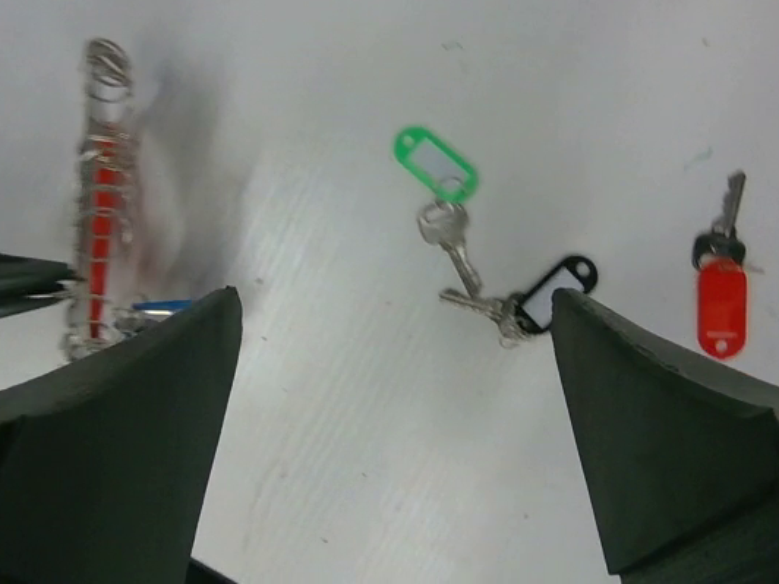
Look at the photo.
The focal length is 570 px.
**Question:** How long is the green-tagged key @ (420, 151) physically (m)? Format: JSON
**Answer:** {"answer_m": 0.049}

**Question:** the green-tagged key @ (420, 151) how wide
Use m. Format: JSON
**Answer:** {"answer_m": 0.023}

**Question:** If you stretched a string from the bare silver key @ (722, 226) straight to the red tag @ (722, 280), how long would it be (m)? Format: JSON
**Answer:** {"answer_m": 0.027}

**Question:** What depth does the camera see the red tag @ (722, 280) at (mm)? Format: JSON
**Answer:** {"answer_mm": 279}

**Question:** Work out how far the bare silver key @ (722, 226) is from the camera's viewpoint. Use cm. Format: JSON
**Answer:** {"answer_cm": 28.1}

